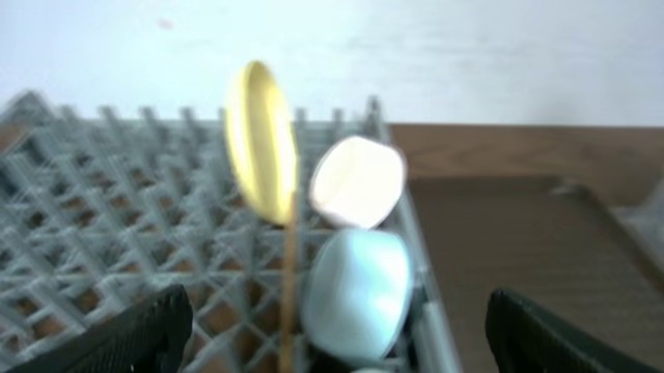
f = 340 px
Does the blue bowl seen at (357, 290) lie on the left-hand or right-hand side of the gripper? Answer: Right
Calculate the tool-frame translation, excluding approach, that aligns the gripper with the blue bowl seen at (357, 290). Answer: 1.7 cm to the right; 10.5 cm down
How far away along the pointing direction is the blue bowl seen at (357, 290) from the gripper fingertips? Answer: 11.8 cm
